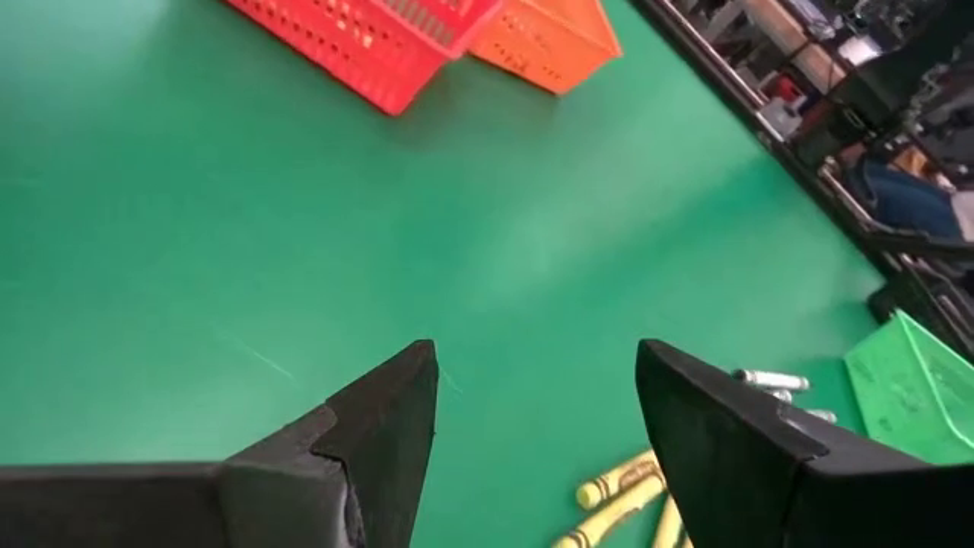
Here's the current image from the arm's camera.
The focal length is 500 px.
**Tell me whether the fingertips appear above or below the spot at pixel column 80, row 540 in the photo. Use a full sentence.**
In the photo, the fingertips are above the spot at pixel column 80, row 540.

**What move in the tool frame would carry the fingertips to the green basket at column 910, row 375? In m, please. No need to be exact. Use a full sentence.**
Shift 0.29 m to the right, 0.13 m down and 0.21 m forward.

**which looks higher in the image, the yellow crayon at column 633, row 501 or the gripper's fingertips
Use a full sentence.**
In the image, the gripper's fingertips appear higher than the yellow crayon at column 633, row 501.

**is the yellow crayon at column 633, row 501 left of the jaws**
Nope.

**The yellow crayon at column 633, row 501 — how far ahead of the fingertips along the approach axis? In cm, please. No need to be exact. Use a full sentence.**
Along the tool axis, the yellow crayon at column 633, row 501 sits beyond the tool tip by 6 cm.

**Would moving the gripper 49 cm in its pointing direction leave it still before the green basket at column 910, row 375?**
Nope.

